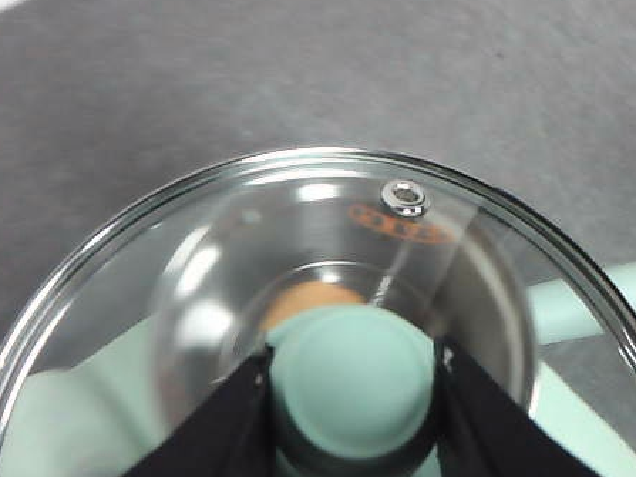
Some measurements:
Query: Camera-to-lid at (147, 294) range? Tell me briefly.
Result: Roughly 166 millimetres.
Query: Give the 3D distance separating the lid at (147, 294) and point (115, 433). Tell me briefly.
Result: About 33 millimetres apart.
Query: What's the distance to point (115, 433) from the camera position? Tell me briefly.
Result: Close to 159 millimetres.
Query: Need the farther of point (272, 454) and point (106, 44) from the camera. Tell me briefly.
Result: Point (106, 44), it's more distant.
